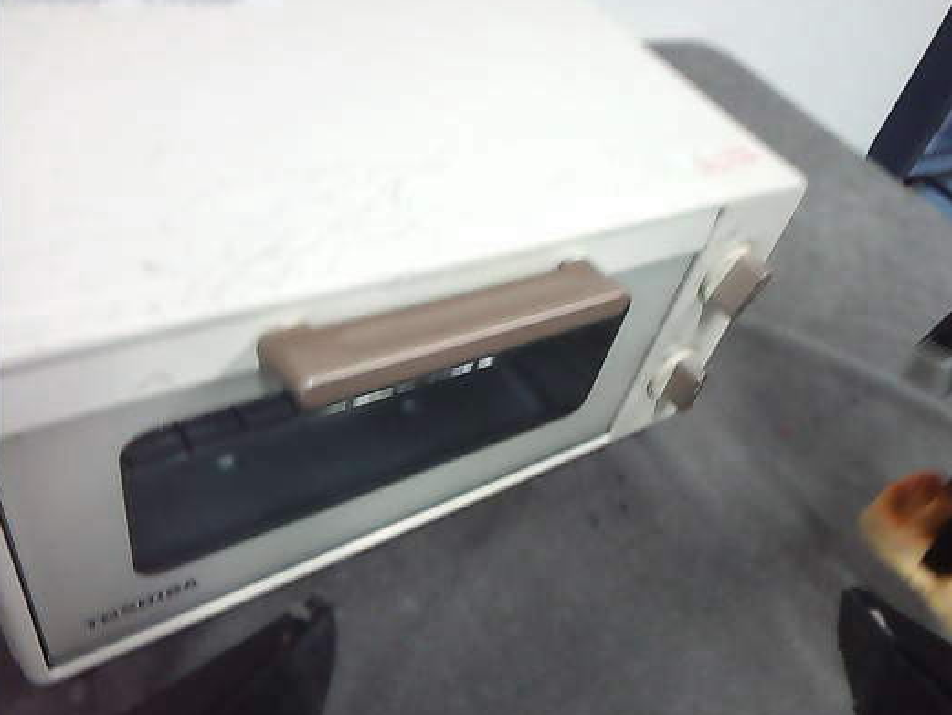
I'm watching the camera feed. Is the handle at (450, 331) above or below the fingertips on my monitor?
above

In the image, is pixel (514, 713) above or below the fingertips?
below

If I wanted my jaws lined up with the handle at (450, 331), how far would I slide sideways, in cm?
4.7 cm to the left

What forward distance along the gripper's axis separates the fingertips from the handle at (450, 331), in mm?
163 mm

